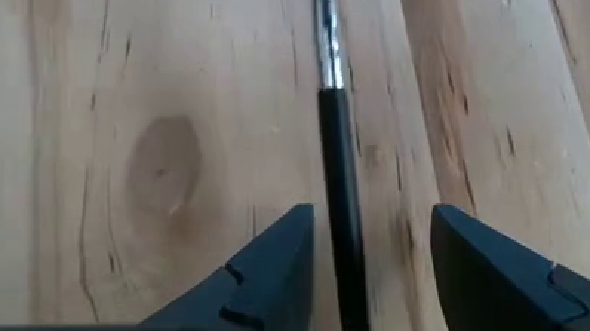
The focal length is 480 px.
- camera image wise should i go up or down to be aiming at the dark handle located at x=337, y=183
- Up
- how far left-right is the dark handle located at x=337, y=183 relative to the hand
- Left 10 mm
